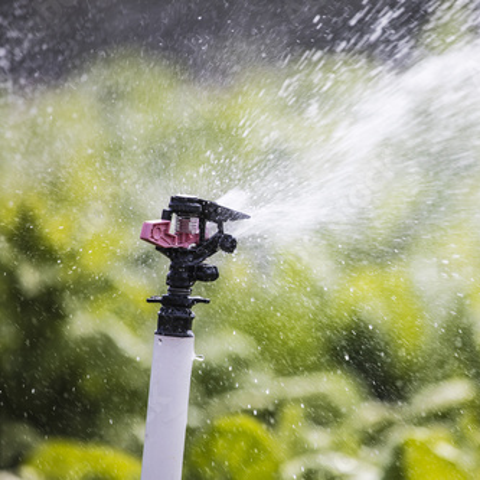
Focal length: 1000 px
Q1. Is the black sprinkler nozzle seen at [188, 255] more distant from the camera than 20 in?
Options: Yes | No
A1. Yes

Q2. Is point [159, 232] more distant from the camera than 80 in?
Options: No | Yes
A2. No

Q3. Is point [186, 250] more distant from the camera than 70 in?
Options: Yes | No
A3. No

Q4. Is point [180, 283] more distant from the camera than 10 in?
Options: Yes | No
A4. Yes

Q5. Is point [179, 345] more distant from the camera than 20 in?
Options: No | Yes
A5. Yes

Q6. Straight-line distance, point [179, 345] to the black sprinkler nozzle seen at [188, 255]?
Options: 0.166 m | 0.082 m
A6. 0.082 m

